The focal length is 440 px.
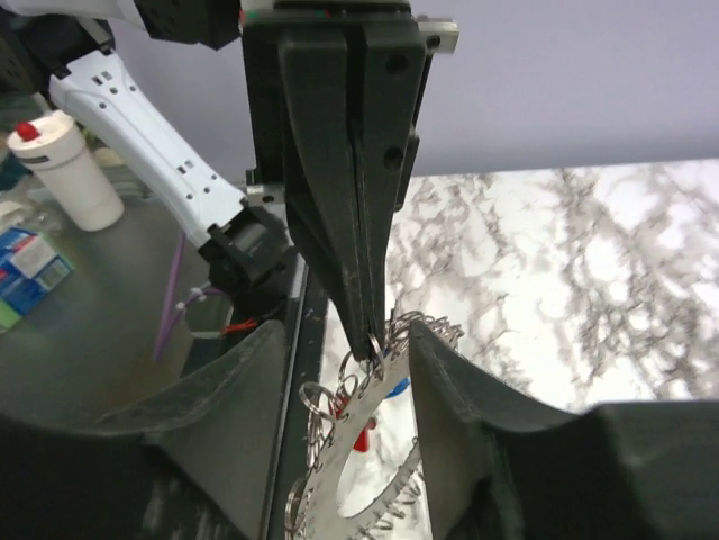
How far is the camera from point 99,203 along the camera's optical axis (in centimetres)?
68.0

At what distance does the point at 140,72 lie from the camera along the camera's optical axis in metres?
0.642

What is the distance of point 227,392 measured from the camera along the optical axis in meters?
0.088

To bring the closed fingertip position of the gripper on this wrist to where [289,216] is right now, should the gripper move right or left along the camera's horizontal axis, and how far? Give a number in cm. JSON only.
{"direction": "left", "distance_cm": 2.9}

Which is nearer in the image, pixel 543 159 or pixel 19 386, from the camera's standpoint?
pixel 19 386

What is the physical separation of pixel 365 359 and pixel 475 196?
0.532 m

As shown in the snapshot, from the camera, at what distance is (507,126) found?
2.232 ft

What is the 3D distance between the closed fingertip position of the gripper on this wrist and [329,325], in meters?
0.391

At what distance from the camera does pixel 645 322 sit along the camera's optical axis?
0.490 m

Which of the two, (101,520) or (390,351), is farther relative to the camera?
(390,351)

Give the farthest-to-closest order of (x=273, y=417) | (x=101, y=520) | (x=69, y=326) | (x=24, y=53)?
(x=69, y=326) → (x=24, y=53) → (x=273, y=417) → (x=101, y=520)

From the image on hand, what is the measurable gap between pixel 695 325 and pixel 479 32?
0.445 m

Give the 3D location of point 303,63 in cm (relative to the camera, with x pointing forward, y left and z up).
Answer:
(14.0, 1.9, 6.7)

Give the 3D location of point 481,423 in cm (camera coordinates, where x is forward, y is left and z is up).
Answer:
(6.4, -1.7, -2.2)

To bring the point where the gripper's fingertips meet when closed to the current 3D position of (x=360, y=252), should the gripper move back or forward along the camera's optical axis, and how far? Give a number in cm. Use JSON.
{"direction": "forward", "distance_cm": 2.4}

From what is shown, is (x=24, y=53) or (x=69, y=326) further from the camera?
(x=69, y=326)

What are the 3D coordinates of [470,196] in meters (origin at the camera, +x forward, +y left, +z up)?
(0.666, -0.163, 0.115)

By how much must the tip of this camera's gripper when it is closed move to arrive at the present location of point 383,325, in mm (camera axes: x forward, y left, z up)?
(34, -15, -2)

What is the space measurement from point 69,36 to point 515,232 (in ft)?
1.772

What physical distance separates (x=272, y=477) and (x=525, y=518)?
0.420 meters

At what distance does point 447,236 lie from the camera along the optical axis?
61.4cm

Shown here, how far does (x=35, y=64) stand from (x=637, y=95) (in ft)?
2.415

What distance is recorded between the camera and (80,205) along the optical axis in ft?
2.180

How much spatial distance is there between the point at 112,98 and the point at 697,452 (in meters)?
0.487

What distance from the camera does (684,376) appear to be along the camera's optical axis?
44.4 centimetres

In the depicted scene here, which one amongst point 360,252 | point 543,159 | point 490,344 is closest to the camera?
point 360,252

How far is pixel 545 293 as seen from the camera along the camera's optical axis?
533mm
